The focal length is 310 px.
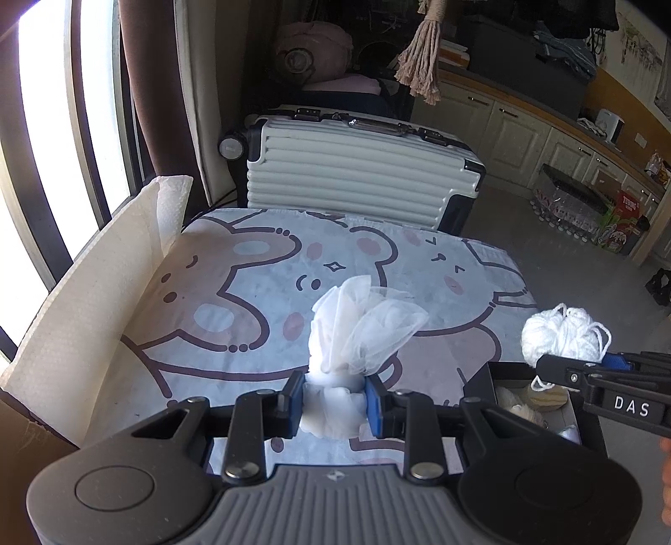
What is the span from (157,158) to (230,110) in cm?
21.1

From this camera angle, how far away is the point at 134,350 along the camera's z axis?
1.263 feet

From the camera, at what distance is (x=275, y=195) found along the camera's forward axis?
612 millimetres

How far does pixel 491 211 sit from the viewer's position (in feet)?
3.941

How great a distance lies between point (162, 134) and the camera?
1.442 ft

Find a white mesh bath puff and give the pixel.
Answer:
(360, 332)

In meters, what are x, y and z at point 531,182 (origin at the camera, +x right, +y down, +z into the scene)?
(1.045, -0.654, 1.323)

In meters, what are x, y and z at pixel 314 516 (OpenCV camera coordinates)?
(-0.004, 0.038, 0.048)

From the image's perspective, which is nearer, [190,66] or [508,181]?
[190,66]

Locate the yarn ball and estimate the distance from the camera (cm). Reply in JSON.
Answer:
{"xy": [561, 335], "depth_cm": 17.4}

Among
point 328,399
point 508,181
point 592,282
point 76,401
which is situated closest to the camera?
point 328,399

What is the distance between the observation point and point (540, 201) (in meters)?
1.255

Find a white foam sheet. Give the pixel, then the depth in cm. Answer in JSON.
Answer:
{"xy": [96, 302], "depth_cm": 31.6}

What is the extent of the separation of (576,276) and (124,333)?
145.3 centimetres

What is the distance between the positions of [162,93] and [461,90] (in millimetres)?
1232

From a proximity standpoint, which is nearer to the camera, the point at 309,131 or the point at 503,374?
the point at 503,374

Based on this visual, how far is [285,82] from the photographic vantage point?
0.636 metres

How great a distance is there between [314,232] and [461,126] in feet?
3.610

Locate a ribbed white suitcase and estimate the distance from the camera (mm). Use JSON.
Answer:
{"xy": [357, 180], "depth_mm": 585}

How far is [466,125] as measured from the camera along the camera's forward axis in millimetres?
1170

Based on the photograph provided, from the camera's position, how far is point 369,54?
100.4 cm

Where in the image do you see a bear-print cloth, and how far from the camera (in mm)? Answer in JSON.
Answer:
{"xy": [234, 302], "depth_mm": 459}
